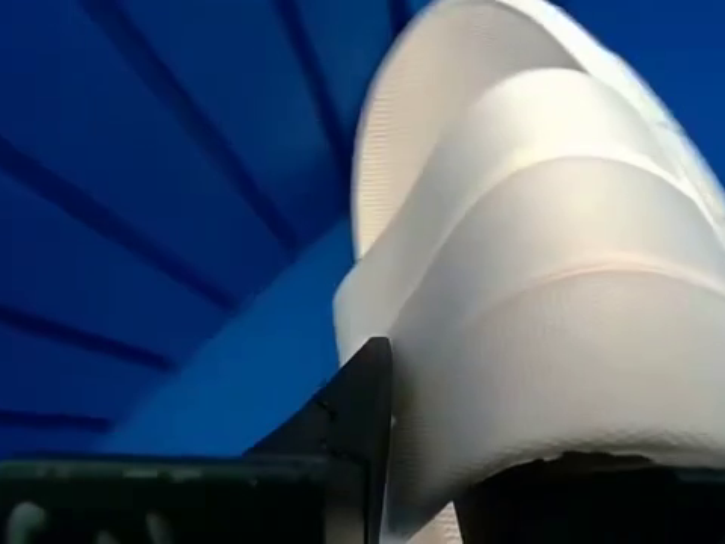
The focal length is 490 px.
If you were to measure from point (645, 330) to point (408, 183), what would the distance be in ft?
0.292

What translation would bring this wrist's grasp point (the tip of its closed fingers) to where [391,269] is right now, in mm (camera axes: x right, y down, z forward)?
(0, -21, 24)

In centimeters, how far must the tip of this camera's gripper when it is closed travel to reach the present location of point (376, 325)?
2.1

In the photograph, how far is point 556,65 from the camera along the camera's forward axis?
12.2cm

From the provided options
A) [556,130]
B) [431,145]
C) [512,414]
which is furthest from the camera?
[431,145]

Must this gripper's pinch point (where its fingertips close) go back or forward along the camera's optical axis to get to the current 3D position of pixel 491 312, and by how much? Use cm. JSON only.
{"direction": "back", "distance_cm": 2.1}

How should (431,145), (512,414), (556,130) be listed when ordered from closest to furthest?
(512,414) < (556,130) < (431,145)

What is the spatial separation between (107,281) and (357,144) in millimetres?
85

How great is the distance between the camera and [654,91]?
0.576 feet

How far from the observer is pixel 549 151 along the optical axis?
0.340 ft

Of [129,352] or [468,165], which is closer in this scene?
[468,165]

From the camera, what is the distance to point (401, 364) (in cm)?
10.1

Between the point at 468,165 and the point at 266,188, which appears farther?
the point at 266,188

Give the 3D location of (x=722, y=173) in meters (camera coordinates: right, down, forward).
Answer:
(0.118, -0.032, 0.160)

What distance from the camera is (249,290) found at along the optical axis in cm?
17.7

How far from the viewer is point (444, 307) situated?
9.9cm

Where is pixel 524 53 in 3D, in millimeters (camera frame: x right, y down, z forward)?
(42, -56, 127)

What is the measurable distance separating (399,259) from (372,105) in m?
0.053

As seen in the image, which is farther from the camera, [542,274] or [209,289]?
[209,289]

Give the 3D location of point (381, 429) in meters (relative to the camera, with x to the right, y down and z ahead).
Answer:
(0.003, 0.024, 0.074)

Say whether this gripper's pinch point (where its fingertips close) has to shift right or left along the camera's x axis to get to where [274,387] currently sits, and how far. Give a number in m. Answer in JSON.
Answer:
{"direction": "left", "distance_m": 0.038}

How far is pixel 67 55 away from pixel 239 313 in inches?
4.12

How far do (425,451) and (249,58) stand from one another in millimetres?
95

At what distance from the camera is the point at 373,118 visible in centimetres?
15.3

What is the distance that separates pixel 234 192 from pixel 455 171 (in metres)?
0.064

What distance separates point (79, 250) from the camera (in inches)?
4.62

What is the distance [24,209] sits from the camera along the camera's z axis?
0.102 meters
